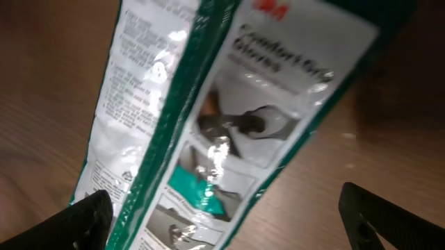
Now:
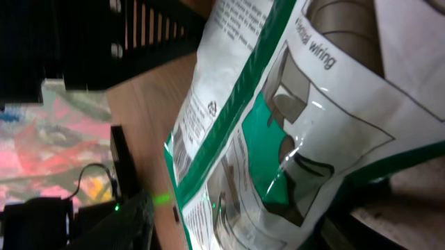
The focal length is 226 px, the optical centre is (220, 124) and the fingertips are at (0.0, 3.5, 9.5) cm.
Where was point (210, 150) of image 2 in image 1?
[136, 204]
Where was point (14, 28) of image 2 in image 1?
out of view
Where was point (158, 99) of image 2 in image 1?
[34, 168]
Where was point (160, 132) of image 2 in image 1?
[49, 201]
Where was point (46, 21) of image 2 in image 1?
out of view
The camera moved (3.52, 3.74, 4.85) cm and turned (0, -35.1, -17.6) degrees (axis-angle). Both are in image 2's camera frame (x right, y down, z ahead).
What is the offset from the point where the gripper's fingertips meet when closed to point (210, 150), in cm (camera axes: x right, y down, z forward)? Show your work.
Same point in image 1: (136, 204)
Lens distortion: small
Corrected for the turn = (136, 204) rotated by (0, 35.1, 17.6) degrees = (258, 193)
Shift in x = 258 - 210 = 48 px
Pixels from centre = 258 - 220 = 38 px
Depth = (focal length * move right - pixels from centre * move ahead) / shift = (226 * 3.52 - 38 * 4.85) / 48 = (795.52 - 184.3) / 48 = 611.22 / 48 = 12.7 cm
Right of the camera = (x - centre x) * depth / focal length = (210 - 220) * 12.7 / 226 = -0.6 cm
Down from the camera = (y - centre y) * depth / focal length = (150 - 124) * 12.7 / 226 = 1.5 cm
Offset = (right, down, depth) - fingertips = (-0.6, 1.5, 12.7) - (0.0, 3.5, 9.5) = (-0.6, -2.0, 3.2) cm
Is that point where the fingertips would close? no
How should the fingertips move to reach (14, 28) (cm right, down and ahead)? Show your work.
Same point in image 1: out of view, so can't triangulate
Depth ≈ 7.6 cm
Right of the camera = (x - centre x) * depth / focal length = (14 - 220) * 7.6 / 226 = -6.9 cm
Down from the camera = (y - centre y) * depth / focal length = (28 - 124) * 7.6 / 226 = -3.2 cm
Offset = (right, down, depth) - fingertips = (-6.9, -3.2, 7.6) - (0.0, 3.5, 9.5) = (-6.9, -6.7, -1.9) cm
Is that point where the fingertips would close? no
